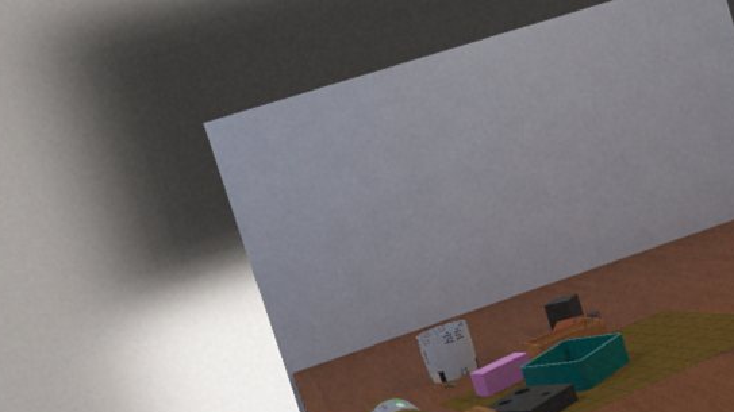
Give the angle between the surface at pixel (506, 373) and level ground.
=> Around 89 degrees
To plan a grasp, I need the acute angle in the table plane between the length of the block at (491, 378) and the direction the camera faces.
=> Around 60 degrees
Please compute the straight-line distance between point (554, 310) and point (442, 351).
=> Around 221mm
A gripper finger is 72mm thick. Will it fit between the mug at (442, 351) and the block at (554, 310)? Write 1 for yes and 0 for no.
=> 1
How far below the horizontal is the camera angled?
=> Around 2 degrees
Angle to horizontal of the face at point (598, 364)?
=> Around 90 degrees
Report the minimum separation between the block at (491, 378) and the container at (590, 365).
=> Around 48mm
